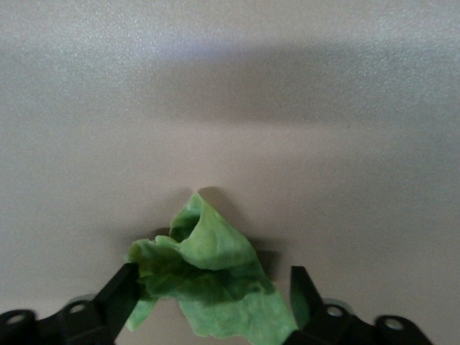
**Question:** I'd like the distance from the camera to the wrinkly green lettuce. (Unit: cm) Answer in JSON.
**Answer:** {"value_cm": 12.6}

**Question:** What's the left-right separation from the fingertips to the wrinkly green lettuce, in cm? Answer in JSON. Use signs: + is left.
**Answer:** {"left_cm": 0.2}

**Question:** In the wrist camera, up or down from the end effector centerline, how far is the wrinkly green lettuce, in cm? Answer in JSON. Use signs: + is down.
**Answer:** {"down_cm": -2.5}

